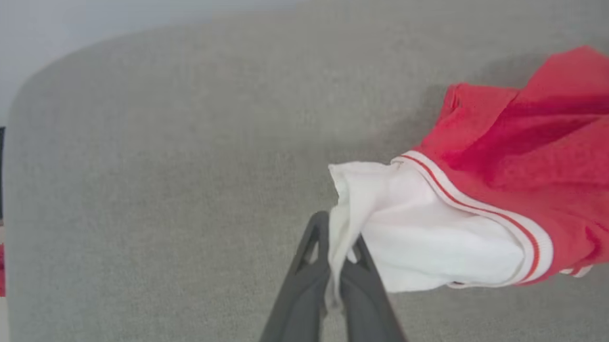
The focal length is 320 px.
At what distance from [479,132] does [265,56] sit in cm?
20.7

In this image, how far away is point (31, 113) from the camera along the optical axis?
33.5 cm

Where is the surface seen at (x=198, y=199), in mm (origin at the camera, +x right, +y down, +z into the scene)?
(-91, 24, 286)

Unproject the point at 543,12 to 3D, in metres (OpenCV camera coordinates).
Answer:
(0.240, -0.161, 0.292)

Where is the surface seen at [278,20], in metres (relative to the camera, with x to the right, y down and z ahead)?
(-0.026, -0.152, 0.323)

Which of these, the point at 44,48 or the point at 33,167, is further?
the point at 44,48

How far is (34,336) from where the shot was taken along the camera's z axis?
0.950 feet

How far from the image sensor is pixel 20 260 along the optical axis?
0.998ft

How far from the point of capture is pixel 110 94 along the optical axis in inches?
12.75

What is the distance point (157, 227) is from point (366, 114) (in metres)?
0.20

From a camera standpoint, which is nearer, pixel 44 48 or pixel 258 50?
pixel 258 50

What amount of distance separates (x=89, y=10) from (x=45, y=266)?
32.6cm

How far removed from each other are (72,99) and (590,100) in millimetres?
448

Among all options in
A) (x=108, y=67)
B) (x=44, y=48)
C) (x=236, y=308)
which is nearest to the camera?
(x=236, y=308)

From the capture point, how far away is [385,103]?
0.28 meters

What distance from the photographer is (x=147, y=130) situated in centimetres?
30.8

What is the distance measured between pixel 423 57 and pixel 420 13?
2.08 inches

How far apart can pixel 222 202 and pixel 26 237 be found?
0.19 meters

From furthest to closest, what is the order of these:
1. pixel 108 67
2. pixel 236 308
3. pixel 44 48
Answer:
pixel 44 48, pixel 108 67, pixel 236 308

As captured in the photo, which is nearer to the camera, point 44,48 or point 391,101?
point 391,101

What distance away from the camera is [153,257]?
28.1 cm

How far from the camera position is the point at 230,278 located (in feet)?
0.88

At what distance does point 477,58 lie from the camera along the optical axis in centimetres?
28.6
